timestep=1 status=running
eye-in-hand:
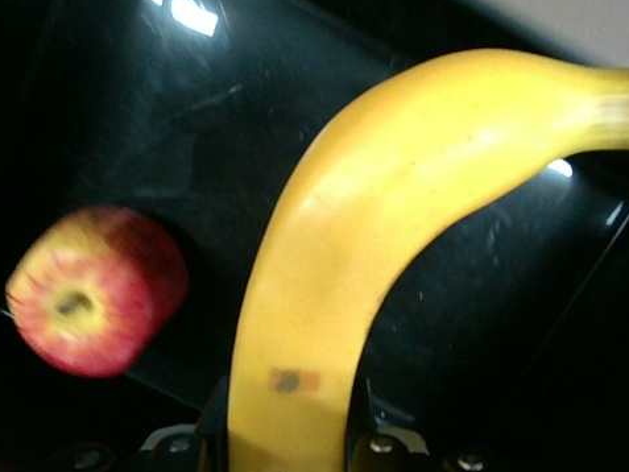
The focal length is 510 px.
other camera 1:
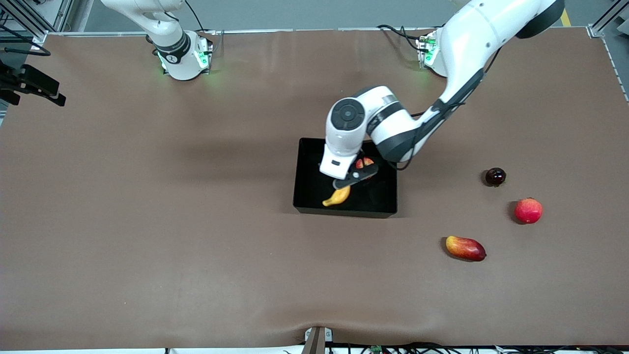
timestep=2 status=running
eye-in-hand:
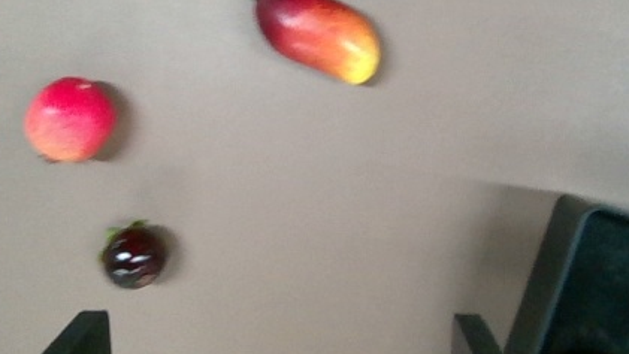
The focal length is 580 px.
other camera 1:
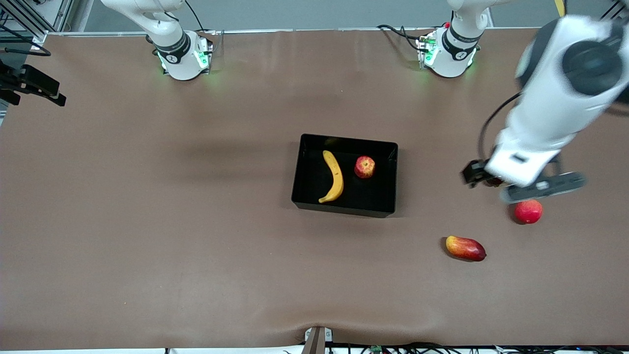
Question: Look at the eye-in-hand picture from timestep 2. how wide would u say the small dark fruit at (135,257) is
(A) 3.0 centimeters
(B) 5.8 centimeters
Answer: B

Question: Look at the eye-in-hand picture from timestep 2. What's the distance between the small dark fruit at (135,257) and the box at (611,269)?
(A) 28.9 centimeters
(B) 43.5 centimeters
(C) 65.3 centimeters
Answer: B

